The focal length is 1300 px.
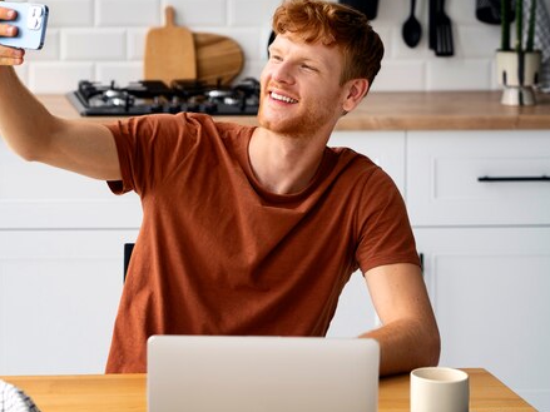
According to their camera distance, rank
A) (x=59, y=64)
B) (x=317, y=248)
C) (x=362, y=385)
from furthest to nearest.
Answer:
(x=59, y=64) > (x=317, y=248) > (x=362, y=385)

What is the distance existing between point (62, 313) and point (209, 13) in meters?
1.10

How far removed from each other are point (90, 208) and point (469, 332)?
3.38ft

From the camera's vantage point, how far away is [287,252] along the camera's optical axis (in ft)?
6.83

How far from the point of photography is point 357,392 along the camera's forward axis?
1.38m

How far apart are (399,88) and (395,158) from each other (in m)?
0.71

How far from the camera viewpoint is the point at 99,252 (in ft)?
10.7

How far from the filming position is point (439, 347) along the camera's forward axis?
6.27ft

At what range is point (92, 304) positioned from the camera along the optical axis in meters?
3.27

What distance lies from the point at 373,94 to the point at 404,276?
1.92 meters

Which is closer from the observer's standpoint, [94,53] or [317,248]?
[317,248]

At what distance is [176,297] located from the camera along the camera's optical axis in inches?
83.1

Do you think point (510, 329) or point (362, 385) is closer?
point (362, 385)

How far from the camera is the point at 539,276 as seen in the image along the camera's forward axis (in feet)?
11.1

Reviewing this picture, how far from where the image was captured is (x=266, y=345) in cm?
137

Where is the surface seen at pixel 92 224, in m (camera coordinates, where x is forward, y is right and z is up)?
(3.24, -0.46, -0.05)

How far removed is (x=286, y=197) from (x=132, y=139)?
27cm

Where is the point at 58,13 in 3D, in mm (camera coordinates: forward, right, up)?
(3823, -643, 573)

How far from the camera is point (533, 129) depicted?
3.32m

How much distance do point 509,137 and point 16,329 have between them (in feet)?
4.39

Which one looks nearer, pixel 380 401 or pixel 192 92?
pixel 380 401

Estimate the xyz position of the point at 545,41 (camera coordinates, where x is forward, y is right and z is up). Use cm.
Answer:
(392, 81, 49)

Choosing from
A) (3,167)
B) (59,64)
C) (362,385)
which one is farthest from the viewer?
(59,64)
